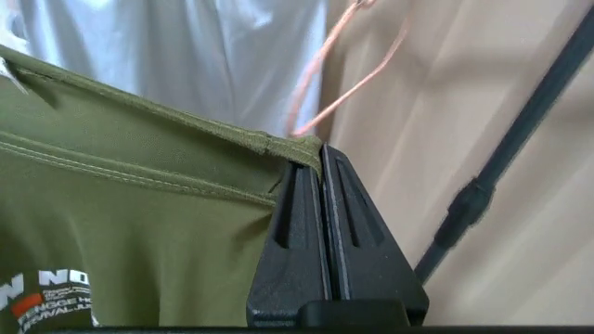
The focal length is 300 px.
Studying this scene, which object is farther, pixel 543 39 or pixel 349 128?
pixel 349 128

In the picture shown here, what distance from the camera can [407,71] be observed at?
0.556 metres

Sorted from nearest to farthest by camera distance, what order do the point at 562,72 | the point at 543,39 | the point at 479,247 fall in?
1. the point at 562,72
2. the point at 543,39
3. the point at 479,247

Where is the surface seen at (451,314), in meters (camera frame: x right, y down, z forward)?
(0.364, 0.340, 0.701)

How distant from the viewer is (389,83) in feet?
1.910

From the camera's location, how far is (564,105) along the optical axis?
0.454 m

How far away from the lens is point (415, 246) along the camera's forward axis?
69.8 cm

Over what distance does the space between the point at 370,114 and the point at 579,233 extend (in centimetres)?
41.3

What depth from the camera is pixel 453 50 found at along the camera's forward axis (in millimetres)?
506

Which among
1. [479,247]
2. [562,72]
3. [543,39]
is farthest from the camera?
[479,247]

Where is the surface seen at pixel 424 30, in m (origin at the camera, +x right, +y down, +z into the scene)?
(0.222, -0.241, 0.516)

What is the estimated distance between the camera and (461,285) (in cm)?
66.0

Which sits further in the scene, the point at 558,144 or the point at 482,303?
the point at 482,303

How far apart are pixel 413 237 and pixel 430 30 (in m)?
0.435

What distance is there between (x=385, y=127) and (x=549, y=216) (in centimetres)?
32.5

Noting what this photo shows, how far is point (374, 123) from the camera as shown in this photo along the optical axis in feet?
2.075

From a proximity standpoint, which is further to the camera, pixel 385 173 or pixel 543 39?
pixel 385 173

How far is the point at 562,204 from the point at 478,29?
327 mm

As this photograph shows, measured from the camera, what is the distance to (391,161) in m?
0.648

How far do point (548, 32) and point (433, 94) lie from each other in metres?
0.176

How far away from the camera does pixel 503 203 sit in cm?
55.3

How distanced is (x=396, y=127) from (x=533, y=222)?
0.971ft

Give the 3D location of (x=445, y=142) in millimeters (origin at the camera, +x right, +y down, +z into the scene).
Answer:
(285, -51, 572)
